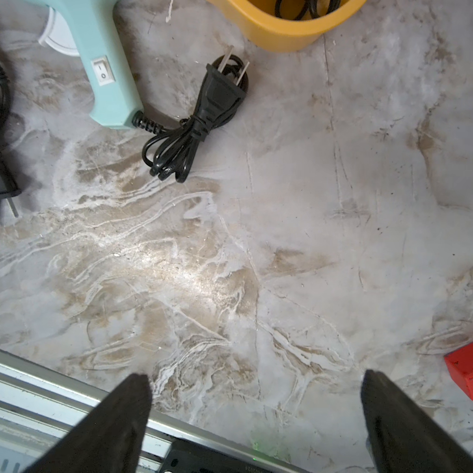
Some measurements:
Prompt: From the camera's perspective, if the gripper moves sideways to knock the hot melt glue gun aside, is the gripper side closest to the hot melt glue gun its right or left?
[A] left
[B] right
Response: A

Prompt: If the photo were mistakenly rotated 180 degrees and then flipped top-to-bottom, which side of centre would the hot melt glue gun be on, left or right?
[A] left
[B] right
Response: B

